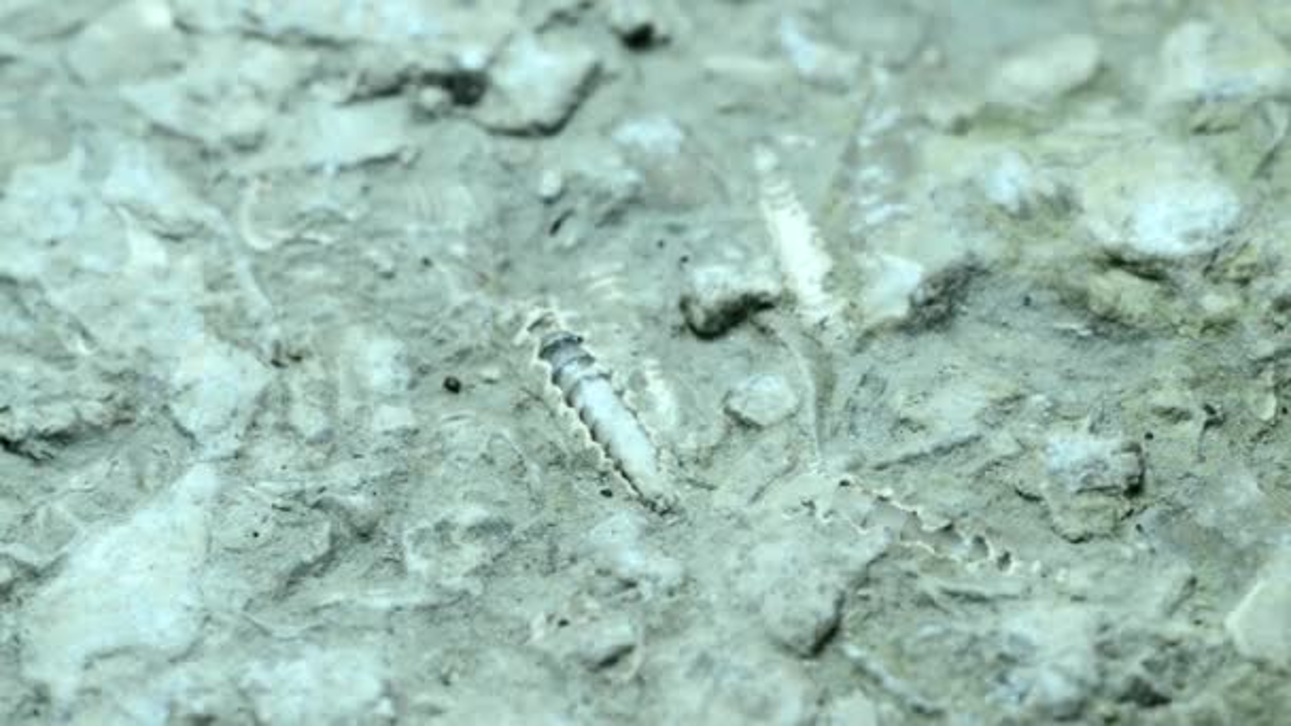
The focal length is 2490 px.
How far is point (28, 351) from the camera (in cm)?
27.9
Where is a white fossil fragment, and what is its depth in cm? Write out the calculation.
Pixel: (795, 243)
Edges: (759, 147), (827, 325)
Span in pixels = sqrt((827 - 759)^2 + (325 - 147)^2) = 191 px
True span: about 2.2 cm
Distance from the camera = focal length * true span / span in pixels = 2490 * 2.2 / 191 = 28.7 cm
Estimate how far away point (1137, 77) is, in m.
0.303
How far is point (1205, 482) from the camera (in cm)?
26.1
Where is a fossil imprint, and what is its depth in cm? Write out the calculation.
Pixel: (608, 417)
Edges: (548, 321), (672, 508)
Span in pixels = sqrt((672 - 548)^2 + (508 - 321)^2) = 224 px
True span: about 2.4 cm
Distance from the camera = focal length * true span / span in pixels = 2490 * 2.4 / 224 = 26.7 cm
